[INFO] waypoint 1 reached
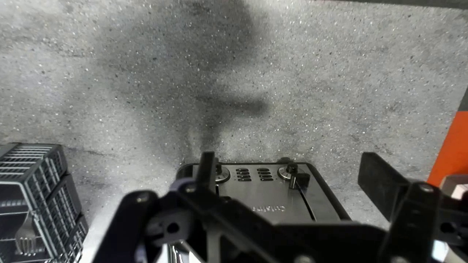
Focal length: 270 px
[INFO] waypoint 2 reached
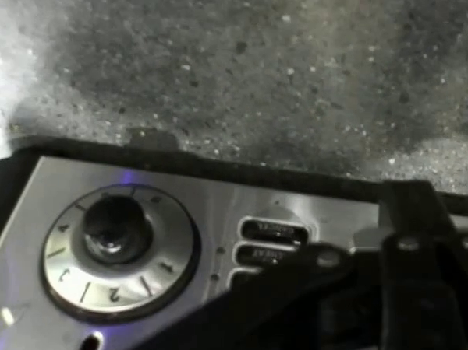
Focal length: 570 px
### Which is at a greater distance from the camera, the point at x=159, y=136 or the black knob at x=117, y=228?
The point at x=159, y=136.

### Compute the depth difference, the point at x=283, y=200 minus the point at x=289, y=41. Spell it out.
Two inches.

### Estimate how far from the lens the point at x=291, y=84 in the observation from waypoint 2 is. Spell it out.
Seven inches.

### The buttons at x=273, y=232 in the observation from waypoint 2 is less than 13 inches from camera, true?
Yep.

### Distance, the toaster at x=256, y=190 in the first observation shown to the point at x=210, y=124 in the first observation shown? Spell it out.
Six inches.

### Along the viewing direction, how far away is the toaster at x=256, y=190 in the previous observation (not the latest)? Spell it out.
Eighteen inches.

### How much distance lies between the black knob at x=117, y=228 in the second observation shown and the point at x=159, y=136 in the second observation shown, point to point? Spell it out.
Two inches.

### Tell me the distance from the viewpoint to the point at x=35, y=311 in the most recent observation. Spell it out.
Seven inches.

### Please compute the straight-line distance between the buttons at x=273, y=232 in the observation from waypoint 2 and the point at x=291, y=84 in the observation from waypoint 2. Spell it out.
Two inches.

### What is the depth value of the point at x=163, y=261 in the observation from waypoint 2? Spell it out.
Seven inches.

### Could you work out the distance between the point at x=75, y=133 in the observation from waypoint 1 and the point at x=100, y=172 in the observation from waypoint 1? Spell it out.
Three inches.

